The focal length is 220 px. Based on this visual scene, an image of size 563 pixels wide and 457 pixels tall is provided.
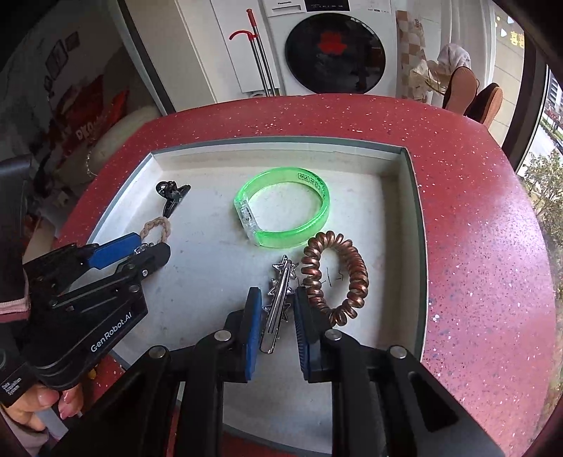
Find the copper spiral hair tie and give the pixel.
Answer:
(337, 277)

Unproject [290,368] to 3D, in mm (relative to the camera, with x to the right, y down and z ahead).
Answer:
(9, 76, 111)

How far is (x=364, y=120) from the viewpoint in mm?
234

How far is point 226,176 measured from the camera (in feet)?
0.699

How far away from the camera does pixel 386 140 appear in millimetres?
206

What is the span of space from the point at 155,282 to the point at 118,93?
5.472 feet

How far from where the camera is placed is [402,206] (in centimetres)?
14.2

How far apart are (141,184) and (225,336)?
9.53 inches

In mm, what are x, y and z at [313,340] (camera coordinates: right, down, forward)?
(14, 37, 74)

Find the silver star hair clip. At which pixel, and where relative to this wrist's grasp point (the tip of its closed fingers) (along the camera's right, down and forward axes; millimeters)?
(277,306), offset (0, 4, -1)

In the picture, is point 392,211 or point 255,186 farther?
point 255,186

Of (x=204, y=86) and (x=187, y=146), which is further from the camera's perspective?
(x=204, y=86)

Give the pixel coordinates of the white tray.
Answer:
(411, 218)

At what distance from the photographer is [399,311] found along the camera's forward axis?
111mm

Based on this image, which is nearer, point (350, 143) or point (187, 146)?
point (350, 143)

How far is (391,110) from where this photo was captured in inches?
9.47

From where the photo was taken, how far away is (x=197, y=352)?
0.210 ft

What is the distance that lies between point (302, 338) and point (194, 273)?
0.365 ft

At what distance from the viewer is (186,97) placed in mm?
838

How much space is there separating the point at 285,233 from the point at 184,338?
104 millimetres
